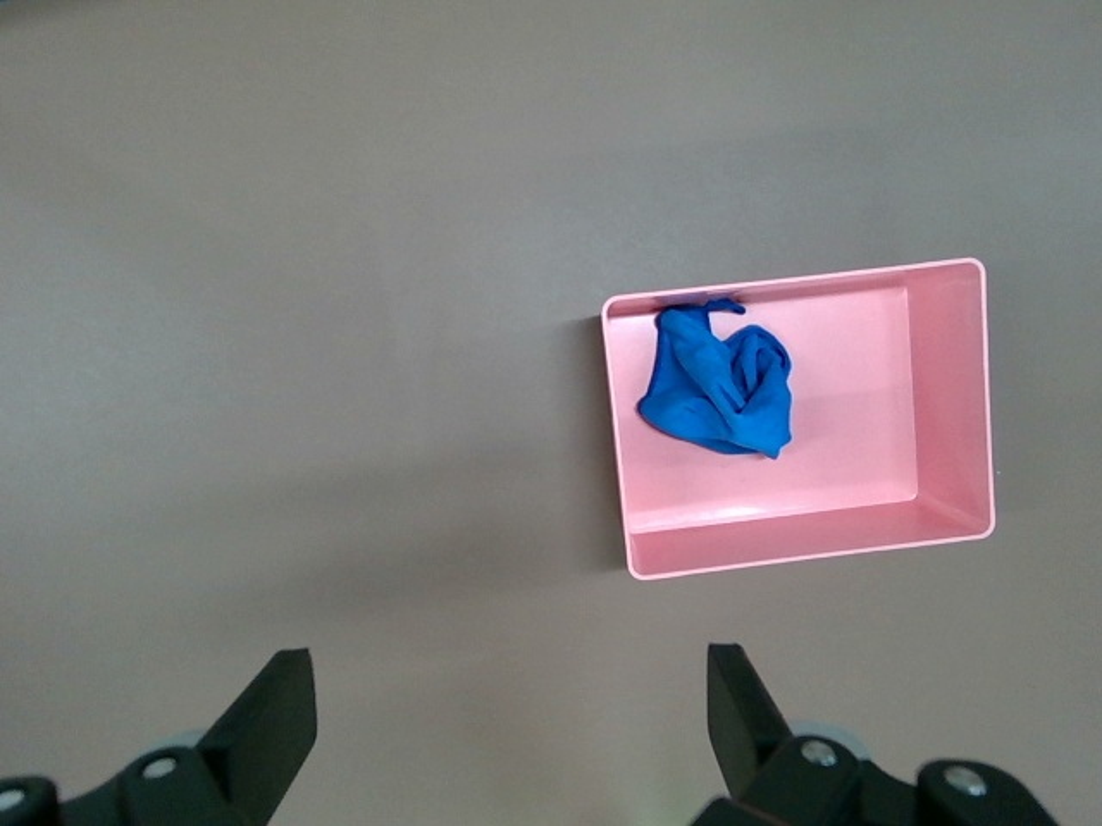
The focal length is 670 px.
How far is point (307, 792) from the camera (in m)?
0.688
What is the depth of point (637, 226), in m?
0.633
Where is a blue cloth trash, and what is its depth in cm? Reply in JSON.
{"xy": [717, 394], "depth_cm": 58.6}
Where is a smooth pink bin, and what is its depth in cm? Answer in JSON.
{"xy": [885, 463], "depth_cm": 66.4}
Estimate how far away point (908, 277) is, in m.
0.613
